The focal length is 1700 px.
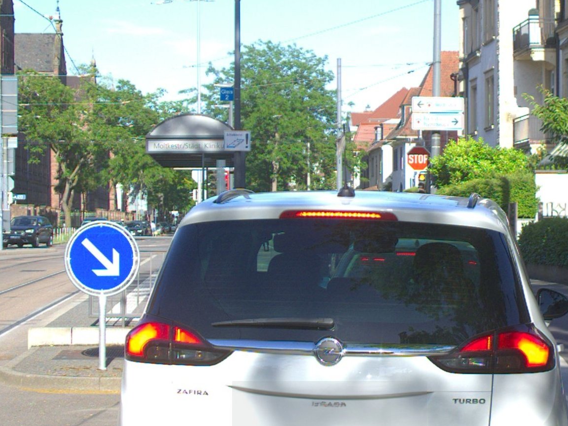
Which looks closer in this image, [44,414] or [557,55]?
[44,414]

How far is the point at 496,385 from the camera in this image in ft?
20.2

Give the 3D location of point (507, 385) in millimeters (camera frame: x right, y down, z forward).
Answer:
(823, 631, 6215)

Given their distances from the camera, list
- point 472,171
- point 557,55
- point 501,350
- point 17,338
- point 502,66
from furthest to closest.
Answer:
point 502,66 > point 557,55 > point 472,171 > point 17,338 > point 501,350

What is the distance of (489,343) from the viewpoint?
626cm

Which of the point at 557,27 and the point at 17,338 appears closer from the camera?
the point at 17,338

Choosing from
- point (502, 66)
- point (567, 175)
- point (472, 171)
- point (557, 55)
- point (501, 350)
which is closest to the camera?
point (501, 350)

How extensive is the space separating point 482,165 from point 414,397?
50.7 meters

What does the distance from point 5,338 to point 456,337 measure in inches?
590

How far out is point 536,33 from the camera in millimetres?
65387

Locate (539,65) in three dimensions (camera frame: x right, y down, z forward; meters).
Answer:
(10.06, -5.77, 66.78)

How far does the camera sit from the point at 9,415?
1293 centimetres

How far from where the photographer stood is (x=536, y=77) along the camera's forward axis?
6681 cm

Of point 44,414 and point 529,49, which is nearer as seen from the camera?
point 44,414

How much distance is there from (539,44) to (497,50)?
6.03 meters

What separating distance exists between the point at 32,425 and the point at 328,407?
6.36 m

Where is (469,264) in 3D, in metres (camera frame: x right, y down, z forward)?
(0.69, 0.19, 6.34)

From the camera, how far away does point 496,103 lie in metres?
71.4

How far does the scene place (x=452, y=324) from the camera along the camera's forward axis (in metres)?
6.26

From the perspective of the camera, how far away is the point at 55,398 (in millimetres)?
14467

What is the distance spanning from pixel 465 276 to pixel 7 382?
31.6ft

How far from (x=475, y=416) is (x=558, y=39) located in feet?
201

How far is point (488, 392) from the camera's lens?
6.20m
